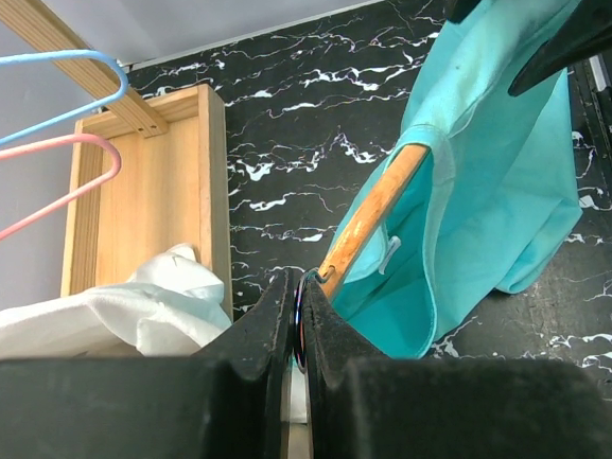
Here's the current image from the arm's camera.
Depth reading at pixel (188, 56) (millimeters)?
690 mm.
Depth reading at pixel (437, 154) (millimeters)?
222 mm.
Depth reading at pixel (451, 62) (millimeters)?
242 mm.
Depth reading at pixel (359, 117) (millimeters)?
570 mm.
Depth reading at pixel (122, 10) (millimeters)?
660 mm.
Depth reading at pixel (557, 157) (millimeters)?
468 mm.
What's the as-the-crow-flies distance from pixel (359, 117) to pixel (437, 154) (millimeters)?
366 mm.
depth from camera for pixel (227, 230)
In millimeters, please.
572 mm.
